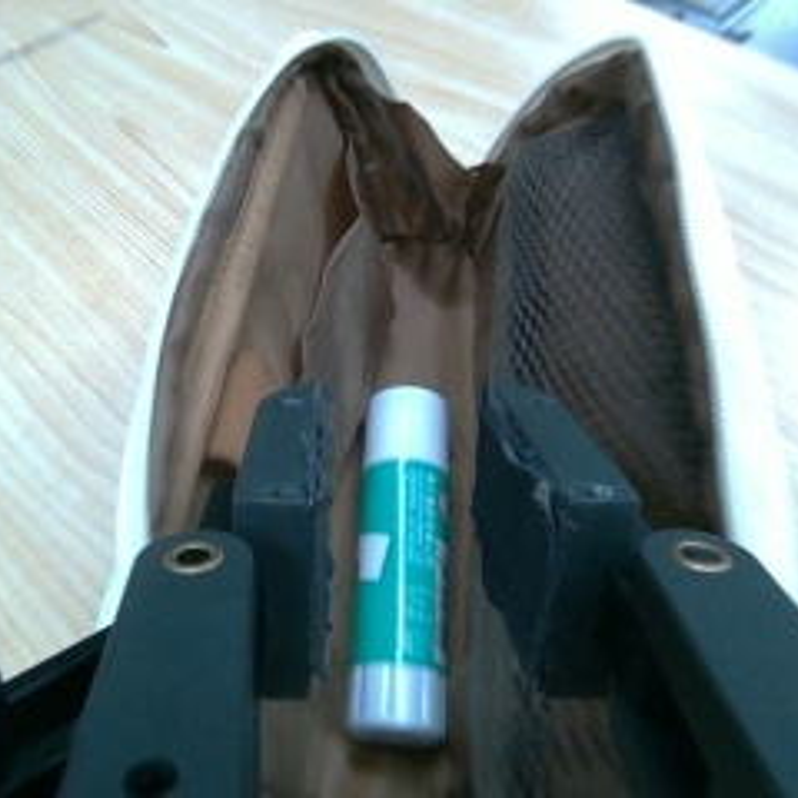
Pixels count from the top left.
Q: Tell me the width of the white ribbed cap at (407, 423) in the real world. I need it in millimeters.
A: For the white ribbed cap at (407, 423), the width is 23 mm.
Q: Need depth of the white ribbed cap at (407, 423) from the camera. I need it in millimeters.
A: The distance from the camera to the white ribbed cap at (407, 423) comes out to 208 mm.
Q: From where this photo was taken, how far away is the pouch at (510, 274)? I need it in millimeters.
A: In this image, the depth of the pouch at (510, 274) is roughly 196 mm.
